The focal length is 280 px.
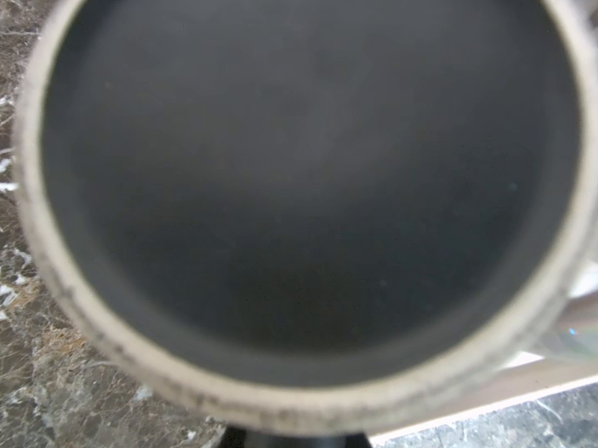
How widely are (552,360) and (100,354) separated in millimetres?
243

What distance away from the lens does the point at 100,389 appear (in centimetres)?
14.8

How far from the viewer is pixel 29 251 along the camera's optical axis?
6.31 inches

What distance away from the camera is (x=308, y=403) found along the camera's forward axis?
0.05m

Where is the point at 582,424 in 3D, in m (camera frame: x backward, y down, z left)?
(-0.147, 0.096, -0.145)

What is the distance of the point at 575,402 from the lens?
149mm

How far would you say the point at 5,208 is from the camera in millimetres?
165

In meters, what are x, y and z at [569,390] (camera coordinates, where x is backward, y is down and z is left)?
(-0.150, 0.081, -0.142)

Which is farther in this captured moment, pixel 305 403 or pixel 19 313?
pixel 19 313

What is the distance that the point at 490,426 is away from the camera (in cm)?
14.7

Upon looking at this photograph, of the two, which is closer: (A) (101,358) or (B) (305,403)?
(B) (305,403)

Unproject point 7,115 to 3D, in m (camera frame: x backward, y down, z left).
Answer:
(-0.176, -0.068, 0.193)

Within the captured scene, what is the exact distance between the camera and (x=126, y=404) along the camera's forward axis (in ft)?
0.48

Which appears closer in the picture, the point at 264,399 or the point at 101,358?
the point at 264,399

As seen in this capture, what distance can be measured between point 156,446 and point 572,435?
21.4 cm

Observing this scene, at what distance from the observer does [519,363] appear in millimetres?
150

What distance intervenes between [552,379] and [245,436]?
163 mm

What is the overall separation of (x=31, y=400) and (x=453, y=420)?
22.1cm

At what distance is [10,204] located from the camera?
6.51 inches

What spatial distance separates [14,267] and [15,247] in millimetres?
11

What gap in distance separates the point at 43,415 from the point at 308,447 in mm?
170
